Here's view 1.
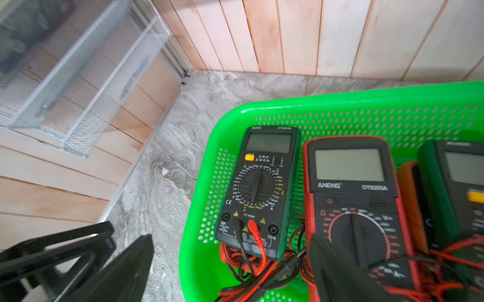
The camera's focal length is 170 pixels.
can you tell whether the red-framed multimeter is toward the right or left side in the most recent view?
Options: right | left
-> right
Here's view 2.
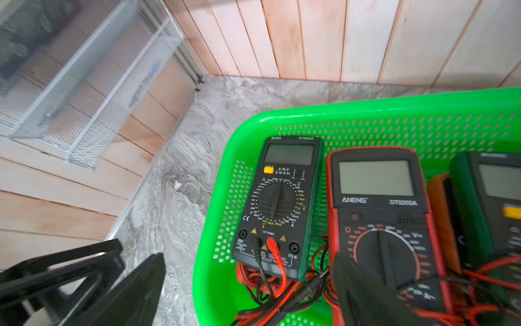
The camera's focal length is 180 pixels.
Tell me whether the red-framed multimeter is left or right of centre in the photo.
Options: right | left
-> right
